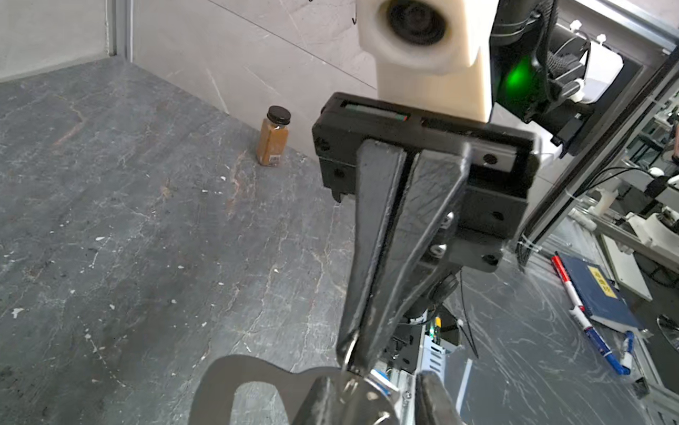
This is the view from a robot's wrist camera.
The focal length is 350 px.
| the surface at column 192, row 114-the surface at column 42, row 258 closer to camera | the surface at column 42, row 258 |
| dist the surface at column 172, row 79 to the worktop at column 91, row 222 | 48 centimetres |
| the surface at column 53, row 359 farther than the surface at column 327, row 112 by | 23 centimetres |
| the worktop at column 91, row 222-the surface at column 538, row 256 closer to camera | the worktop at column 91, row 222 |
